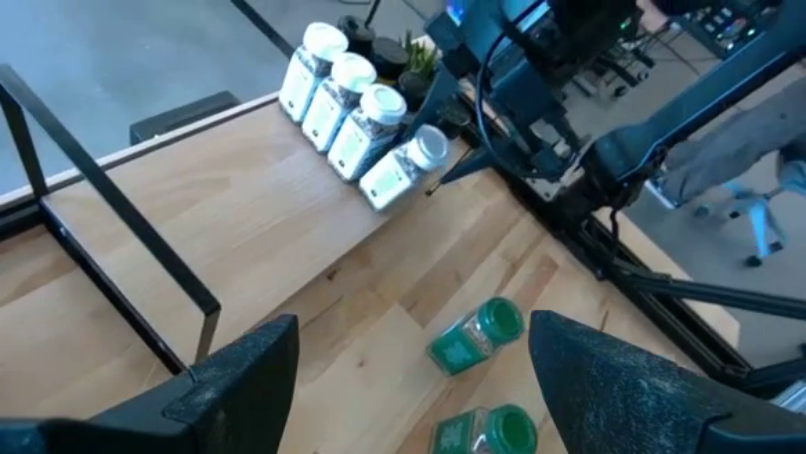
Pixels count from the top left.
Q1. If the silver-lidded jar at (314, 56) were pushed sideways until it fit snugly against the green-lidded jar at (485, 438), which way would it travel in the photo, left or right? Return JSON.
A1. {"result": "right"}

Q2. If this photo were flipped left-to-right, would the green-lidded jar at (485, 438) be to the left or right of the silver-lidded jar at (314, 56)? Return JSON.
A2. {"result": "left"}

